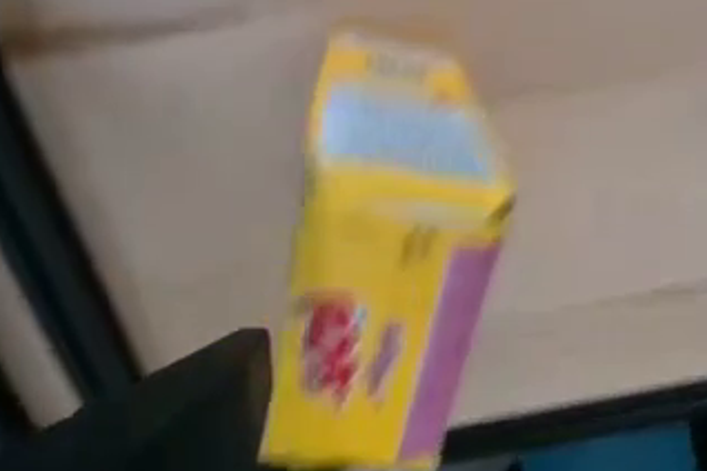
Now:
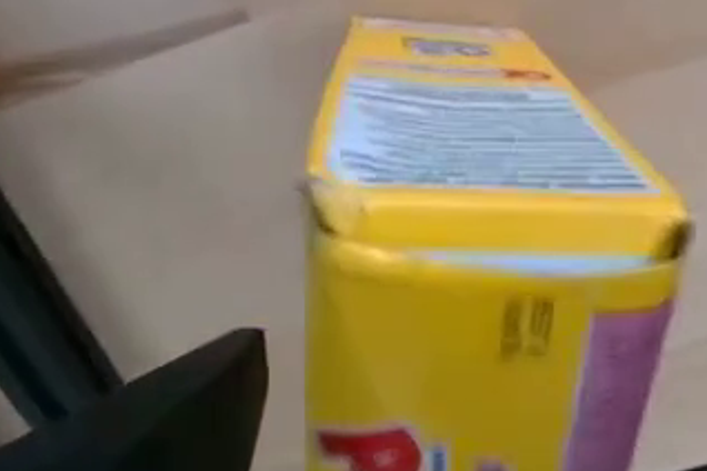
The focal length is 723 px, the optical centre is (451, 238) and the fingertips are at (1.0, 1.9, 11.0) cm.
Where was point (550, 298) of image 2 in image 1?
[430, 235]
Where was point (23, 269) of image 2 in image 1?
[43, 193]
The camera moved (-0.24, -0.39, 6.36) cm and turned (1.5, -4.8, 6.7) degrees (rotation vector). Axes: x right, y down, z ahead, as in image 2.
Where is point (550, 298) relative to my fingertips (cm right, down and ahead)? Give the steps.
In image 1: (430, 235)
Lens distortion: small
With the camera's turn undone = (430, 235) rotated by (-1.5, 4.8, -6.7) degrees = (491, 253)
Parallax in x = 491 - 550 = -59 px
Pixels from centre = 491 - 451 = 40 px
Depth = (focal length * move right - pixels from centre * move ahead) / parallax = (723 * (-0.24) - 40 * 6.36) / (-59) = (-173.52 - 254.4) / (-59) = -427.92 / (-59) = 7.3 cm
Right of the camera = (x - centre x) * depth / focal length = (550 - 451) * 7.3 / 723 = 1.0 cm
Down from the camera = (y - centre y) * depth / focal length = (298 - 238) * 7.3 / 723 = 0.6 cm
Offset = (right, down, depth) - fingertips = (1.0, 0.6, 7.3) - (1.0, 1.9, 11.0) = (0.0, -1.3, -3.7) cm
Is that point where the fingertips would close? no
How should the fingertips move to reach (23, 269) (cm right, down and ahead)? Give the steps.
In image 1: (43, 193)
Lens distortion: small
With the camera's turn undone = (43, 193) rotated by (-1.5, 4.8, -6.7) degrees = (118, 256)
Parallax in x = 118 - 23 = 95 px
Pixels from centre = 118 - 451 = -333 px
Depth = (focal length * move right - pixels from centre * move ahead) / parallax = (723 * (-0.24) - (-333) * 6.36) / 95 = (-173.52 - (-2117.88)) / 95 = 1944.36 / 95 = 20.5 cm
Right of the camera ~ -12.3 cm
Down from the camera ~ 0.9 cm
Offset = (right, down, depth) - fingertips = (-12.3, 0.9, 20.5) - (1.0, 1.9, 11.0) = (-13.3, -1.0, 9.5) cm
Is that point where the fingertips would close? no
